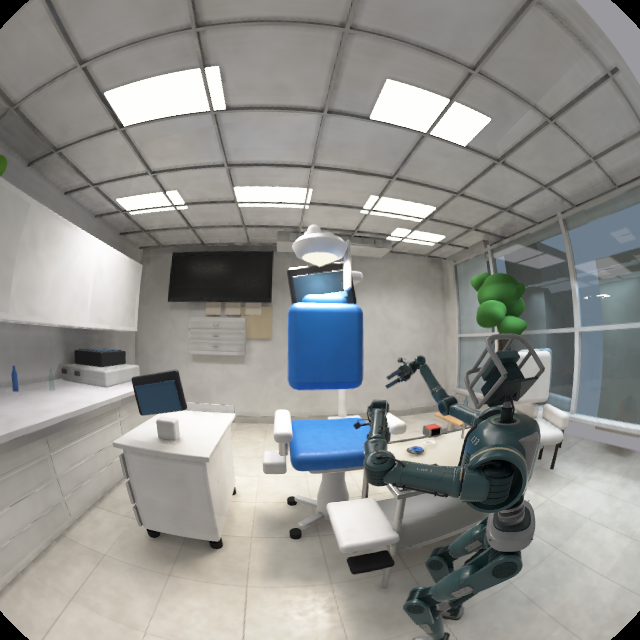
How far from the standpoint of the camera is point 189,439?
1.439 m

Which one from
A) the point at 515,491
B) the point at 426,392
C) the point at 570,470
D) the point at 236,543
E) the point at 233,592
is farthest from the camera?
the point at 426,392

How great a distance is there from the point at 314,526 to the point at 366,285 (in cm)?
400.0

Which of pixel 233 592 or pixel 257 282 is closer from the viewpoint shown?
pixel 233 592

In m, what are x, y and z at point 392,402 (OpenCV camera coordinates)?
(1.385, 1.576, 4.684)

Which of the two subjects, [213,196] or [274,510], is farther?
[213,196]

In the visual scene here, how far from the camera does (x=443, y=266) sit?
198.39 inches

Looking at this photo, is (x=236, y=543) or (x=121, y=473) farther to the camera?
(x=121, y=473)

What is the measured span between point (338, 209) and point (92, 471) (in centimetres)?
397.0

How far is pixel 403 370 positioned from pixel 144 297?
15.600 feet

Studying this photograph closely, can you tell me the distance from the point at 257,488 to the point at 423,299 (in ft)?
14.404

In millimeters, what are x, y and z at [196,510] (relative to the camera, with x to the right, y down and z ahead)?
(-784, 1210, 1215)

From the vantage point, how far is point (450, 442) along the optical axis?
143.1cm

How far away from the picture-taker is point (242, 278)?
425.8 cm

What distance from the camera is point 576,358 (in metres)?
1.965

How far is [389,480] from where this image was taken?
1.859ft

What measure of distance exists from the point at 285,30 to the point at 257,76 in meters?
0.414

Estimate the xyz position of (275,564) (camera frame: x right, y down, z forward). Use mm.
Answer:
(-289, 1587, 1146)

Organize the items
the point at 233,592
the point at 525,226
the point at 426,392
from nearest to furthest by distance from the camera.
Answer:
the point at 233,592
the point at 525,226
the point at 426,392

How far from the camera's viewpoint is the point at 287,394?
4.413 metres

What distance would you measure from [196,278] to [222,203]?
1.749 metres

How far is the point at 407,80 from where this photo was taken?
3.760 ft

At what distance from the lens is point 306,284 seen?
2.399m
